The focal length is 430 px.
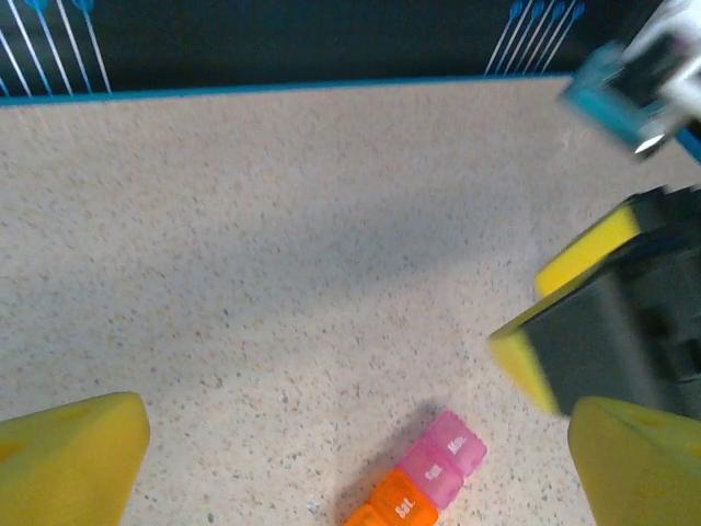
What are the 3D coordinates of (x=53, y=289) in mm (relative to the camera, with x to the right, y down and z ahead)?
(-226, 21, 321)

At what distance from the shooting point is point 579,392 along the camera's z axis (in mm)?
149

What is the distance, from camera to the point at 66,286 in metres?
0.32

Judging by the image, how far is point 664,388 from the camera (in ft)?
0.44

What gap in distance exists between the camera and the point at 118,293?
0.33 m

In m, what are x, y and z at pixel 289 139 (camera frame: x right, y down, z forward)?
(-0.066, -0.133, 0.461)

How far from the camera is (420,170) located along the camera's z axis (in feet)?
1.56

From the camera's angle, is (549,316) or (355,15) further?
(355,15)

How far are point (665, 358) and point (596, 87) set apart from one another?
0.310 feet

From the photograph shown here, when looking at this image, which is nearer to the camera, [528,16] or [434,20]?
[434,20]

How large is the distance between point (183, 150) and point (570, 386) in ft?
1.30

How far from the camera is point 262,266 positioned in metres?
0.37

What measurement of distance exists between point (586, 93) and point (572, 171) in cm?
42.7

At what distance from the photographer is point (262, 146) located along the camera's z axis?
0.45 m

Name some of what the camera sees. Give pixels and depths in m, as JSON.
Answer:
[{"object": "strip", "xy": [422, 482], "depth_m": 0.276}]

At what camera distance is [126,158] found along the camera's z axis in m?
0.40

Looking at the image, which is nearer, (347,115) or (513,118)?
(347,115)

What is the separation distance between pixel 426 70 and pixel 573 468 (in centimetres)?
50.8
